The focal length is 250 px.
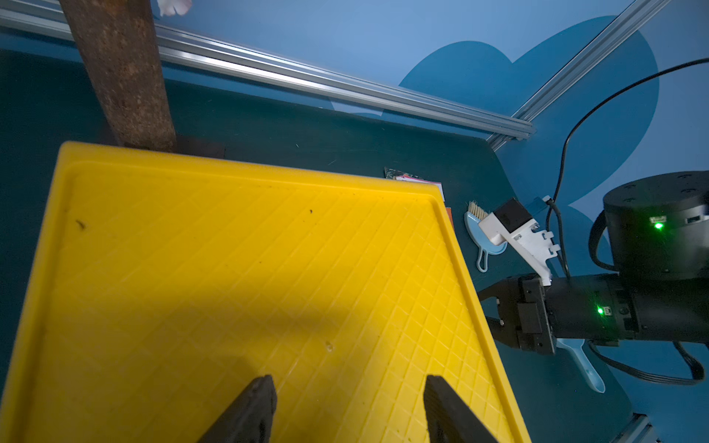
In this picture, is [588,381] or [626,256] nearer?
[626,256]

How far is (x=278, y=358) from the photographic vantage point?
0.10m

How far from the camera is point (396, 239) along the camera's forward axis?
0.489 feet

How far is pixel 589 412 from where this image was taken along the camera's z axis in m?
0.45

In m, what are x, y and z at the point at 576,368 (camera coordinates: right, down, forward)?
(0.434, 0.254, 0.475)

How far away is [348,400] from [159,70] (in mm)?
273

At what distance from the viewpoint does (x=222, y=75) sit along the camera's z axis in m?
0.40

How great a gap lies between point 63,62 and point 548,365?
33.72 inches

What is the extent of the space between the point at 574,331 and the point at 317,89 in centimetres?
46.6

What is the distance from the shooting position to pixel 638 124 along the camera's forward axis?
505mm

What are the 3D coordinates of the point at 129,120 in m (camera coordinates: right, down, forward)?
(-0.198, -0.089, 0.220)

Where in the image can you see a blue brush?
[485,237]

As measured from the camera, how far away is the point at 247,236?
0.12m

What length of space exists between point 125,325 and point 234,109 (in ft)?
1.25

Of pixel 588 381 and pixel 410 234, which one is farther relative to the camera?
pixel 588 381

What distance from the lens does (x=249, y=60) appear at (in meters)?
0.38

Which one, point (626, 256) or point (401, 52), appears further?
point (401, 52)

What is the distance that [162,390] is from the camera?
84mm
